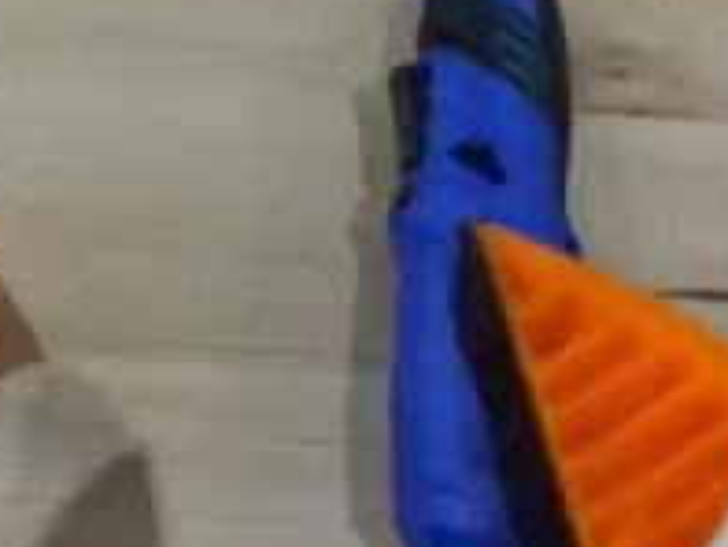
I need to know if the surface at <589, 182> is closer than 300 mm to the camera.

no

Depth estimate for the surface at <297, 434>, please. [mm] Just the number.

410

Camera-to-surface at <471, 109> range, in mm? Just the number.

408

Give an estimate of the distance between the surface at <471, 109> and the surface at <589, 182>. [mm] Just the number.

58

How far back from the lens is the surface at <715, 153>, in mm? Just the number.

455

